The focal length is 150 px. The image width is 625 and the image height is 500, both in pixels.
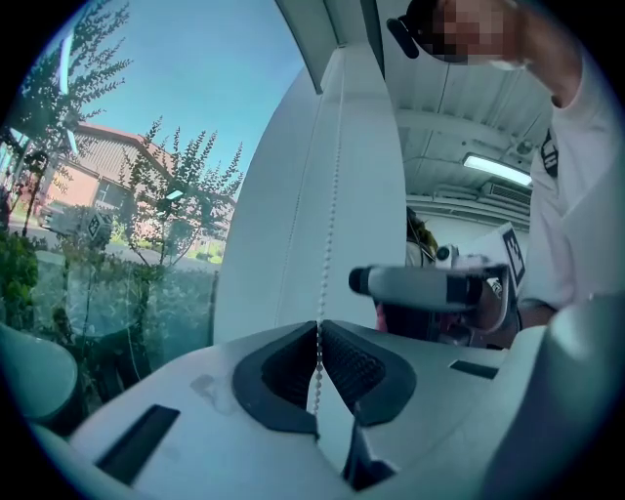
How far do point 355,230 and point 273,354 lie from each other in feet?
0.690

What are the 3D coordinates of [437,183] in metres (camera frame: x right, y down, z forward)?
(1.968, -1.057, 1.811)

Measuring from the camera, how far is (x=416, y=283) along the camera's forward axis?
88 mm

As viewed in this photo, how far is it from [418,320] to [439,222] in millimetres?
2960

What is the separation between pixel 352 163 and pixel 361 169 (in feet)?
0.080

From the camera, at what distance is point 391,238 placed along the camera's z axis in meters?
0.214

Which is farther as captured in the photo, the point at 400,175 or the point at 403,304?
the point at 400,175

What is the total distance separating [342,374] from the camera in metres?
0.075

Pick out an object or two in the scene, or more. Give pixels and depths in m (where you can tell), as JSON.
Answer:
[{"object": "white blind", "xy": [361, 176], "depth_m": 0.247}, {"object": "chain", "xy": [333, 197]}]

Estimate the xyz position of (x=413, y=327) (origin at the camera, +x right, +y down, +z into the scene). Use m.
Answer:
(0.097, 0.077, 0.118)

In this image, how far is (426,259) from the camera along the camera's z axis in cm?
49.9

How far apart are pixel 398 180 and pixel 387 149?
0.076m

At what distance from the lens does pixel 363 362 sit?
0.061 m

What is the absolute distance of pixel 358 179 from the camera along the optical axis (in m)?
0.248

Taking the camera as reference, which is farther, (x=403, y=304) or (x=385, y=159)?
(x=385, y=159)

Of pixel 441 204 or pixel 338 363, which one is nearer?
pixel 338 363

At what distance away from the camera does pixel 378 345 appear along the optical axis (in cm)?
6.4

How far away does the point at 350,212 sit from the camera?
9.56 inches
